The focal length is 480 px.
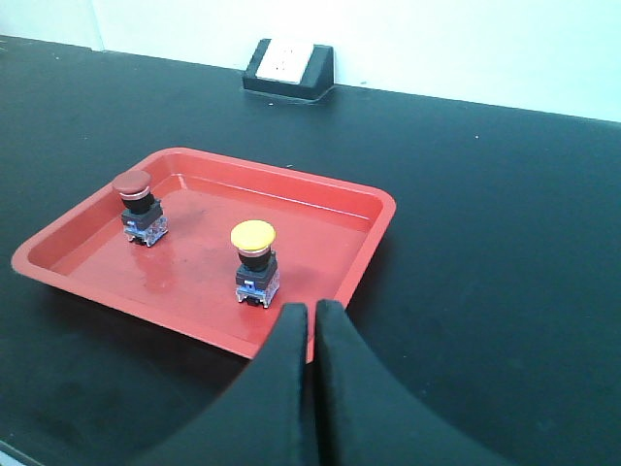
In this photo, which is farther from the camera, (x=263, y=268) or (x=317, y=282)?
(x=317, y=282)

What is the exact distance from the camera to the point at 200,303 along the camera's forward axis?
1.489 feet

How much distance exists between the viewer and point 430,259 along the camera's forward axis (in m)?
0.498

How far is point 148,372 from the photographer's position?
0.398 metres

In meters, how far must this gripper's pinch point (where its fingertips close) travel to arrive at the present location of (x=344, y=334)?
0.024

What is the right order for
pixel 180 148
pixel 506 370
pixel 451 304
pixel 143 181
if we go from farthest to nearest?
pixel 180 148 → pixel 143 181 → pixel 451 304 → pixel 506 370

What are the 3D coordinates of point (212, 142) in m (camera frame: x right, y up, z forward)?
(-0.144, 0.114, 0.725)

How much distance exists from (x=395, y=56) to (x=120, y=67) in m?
0.566

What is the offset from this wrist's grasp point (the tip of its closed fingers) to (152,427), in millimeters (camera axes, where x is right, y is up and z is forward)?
(-116, -126, 239)

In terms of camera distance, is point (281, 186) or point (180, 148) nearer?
point (281, 186)

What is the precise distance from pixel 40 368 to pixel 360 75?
686mm

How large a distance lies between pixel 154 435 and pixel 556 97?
2.398 feet

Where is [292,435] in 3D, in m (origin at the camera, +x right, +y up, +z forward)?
(-0.002, -0.029, 0.065)

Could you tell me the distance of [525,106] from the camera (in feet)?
2.568

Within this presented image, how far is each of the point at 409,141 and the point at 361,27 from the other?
25.0 cm

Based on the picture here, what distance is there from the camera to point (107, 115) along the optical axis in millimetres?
817

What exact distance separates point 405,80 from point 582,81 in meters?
0.272

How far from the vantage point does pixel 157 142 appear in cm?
73.1

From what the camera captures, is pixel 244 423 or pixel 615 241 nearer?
pixel 244 423

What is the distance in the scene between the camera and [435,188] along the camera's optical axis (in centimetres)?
60.7

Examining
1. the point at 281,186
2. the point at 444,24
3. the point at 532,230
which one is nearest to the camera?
the point at 532,230

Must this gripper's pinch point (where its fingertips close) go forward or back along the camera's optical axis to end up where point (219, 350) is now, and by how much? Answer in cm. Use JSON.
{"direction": "forward", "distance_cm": 29.2}

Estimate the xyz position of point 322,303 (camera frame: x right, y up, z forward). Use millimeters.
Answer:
(3, -21, 115)

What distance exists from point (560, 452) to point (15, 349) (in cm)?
44.2

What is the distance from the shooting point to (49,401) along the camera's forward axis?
14.98 inches

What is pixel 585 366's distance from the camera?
390mm

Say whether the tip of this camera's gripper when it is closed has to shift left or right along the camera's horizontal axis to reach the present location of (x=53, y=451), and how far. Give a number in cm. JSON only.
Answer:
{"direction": "left", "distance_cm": 18.3}
